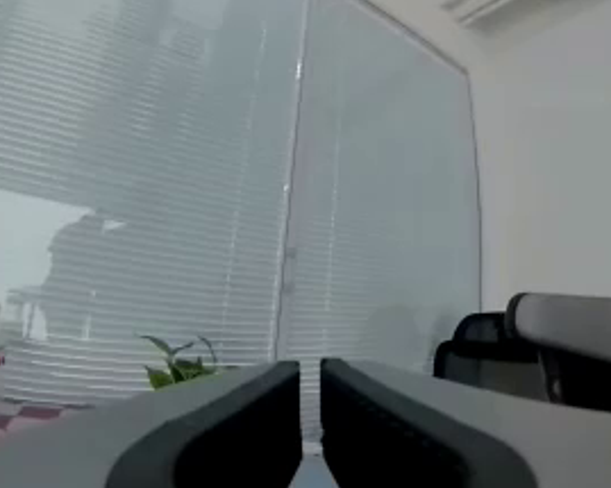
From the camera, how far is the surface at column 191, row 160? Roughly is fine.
The camera is 35 in from the surface at column 191, row 160.
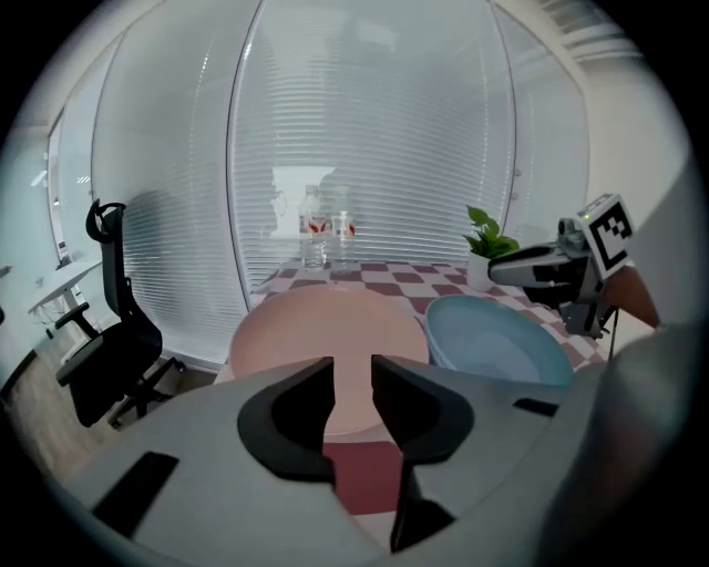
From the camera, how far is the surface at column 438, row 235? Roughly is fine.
The camera is 23 in from the surface at column 438, row 235.
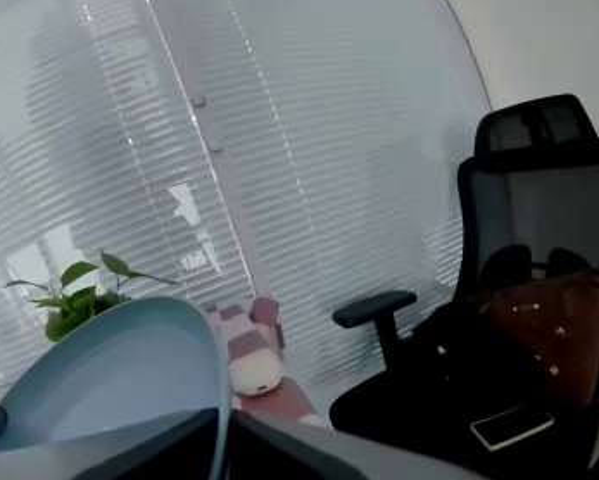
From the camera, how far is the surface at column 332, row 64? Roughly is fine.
The camera is 26 in from the surface at column 332, row 64.
